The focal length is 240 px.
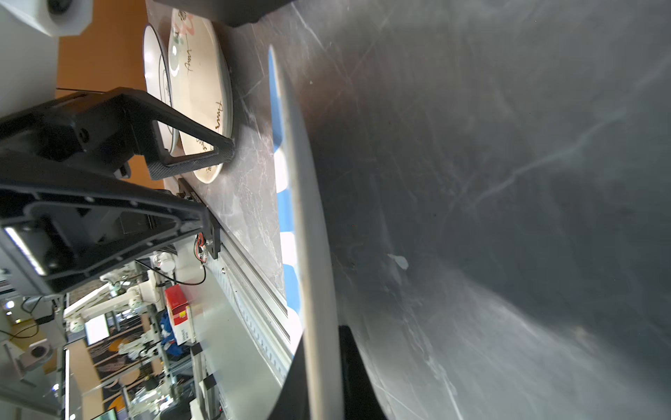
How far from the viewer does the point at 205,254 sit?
0.45 m

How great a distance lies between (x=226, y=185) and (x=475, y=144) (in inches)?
11.74

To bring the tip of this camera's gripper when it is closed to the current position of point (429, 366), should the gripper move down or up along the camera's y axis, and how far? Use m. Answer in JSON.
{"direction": "down", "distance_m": 0.039}

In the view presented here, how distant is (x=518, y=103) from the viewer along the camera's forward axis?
89 millimetres

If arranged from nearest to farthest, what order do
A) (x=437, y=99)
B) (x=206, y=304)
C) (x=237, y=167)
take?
(x=437, y=99) → (x=237, y=167) → (x=206, y=304)

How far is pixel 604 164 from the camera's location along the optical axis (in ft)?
0.25

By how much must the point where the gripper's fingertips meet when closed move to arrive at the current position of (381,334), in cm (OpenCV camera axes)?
(3.8, 3.3, 6.7)

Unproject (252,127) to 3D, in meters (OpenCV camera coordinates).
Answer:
(-0.076, -0.072, 0.240)

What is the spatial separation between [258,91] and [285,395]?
22.1cm

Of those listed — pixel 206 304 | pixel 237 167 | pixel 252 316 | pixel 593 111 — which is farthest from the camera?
pixel 206 304

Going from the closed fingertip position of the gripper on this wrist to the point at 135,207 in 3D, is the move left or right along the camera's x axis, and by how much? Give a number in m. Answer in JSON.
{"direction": "left", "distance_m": 0.092}

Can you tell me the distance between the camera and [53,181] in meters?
0.10

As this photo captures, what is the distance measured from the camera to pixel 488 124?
0.318 ft

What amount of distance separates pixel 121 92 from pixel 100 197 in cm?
10.9

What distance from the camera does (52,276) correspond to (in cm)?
11.4

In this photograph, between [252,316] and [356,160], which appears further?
[252,316]

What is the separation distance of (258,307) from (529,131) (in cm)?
32.5

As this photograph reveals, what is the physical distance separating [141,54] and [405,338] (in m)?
0.70

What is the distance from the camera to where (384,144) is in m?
0.13

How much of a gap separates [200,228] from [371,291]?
11.5 centimetres

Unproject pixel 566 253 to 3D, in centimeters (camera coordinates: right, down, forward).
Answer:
(8.8, 1.7, 8.7)

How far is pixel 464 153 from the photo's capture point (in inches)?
4.15

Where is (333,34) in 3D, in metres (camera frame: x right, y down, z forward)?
(0.004, -0.098, 0.146)

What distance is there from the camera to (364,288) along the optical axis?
0.17m

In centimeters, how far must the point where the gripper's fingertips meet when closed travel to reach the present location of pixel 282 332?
21.1

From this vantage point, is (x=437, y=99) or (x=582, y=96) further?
(x=437, y=99)

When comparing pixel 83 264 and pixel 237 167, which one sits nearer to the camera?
pixel 83 264
